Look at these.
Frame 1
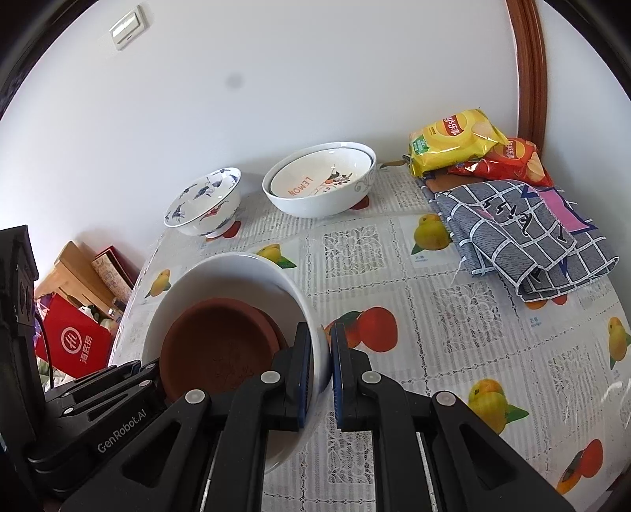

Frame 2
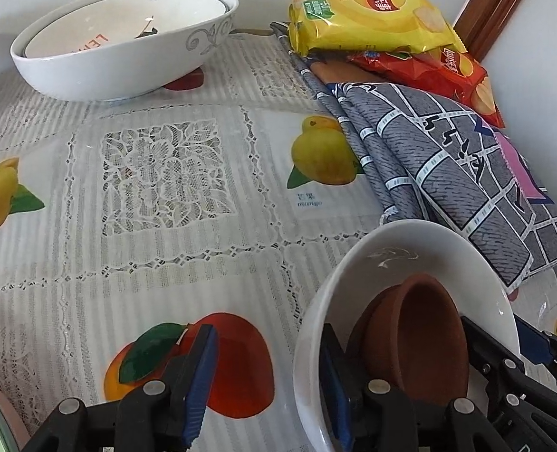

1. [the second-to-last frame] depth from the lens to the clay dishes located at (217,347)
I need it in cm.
12.3cm
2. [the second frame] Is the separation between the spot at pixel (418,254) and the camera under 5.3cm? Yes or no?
no
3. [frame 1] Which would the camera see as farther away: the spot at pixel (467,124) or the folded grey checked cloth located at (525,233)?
the spot at pixel (467,124)
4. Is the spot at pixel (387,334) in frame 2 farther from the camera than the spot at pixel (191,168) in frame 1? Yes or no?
no
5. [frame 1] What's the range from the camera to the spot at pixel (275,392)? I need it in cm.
7.2cm
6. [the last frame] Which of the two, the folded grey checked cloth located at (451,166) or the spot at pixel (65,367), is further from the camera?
the folded grey checked cloth located at (451,166)
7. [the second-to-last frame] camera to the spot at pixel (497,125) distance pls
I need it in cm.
39.0cm
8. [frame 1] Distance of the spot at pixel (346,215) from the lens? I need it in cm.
38.3cm
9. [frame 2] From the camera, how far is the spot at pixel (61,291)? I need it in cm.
12.0cm
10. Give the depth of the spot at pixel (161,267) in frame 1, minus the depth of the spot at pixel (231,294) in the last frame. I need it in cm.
30.1cm
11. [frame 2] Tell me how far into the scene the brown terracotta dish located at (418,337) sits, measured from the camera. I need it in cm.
12.0cm
